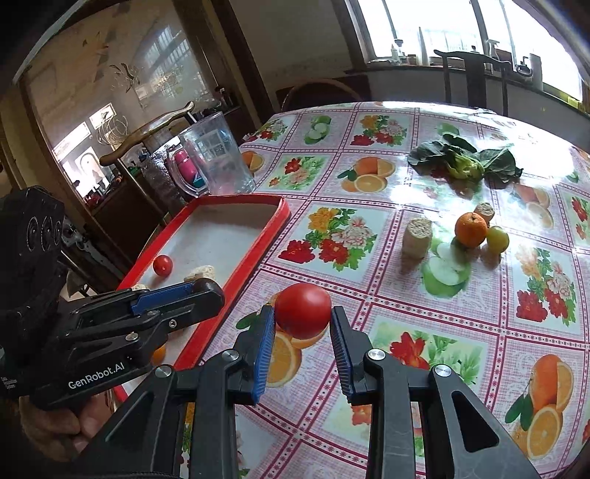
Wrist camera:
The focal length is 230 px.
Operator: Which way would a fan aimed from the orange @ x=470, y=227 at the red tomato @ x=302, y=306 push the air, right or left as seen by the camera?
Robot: Left.
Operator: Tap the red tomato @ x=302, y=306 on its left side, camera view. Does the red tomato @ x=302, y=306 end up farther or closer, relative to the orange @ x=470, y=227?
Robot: Closer.
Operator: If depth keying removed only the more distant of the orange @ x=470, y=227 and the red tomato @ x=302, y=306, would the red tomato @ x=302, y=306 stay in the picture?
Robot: Yes.
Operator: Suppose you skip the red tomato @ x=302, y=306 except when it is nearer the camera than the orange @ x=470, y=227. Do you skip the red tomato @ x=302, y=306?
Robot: No.
